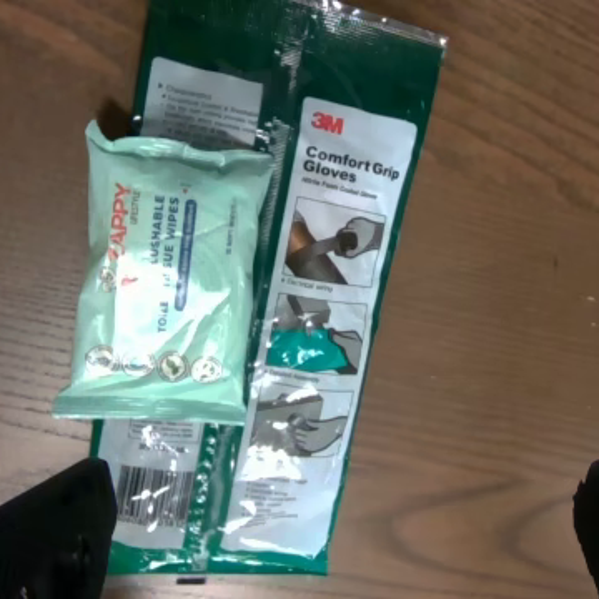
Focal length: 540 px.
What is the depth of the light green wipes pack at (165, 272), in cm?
24.3
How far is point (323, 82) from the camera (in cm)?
25.3
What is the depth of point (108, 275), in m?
0.226
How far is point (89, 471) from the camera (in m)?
0.091
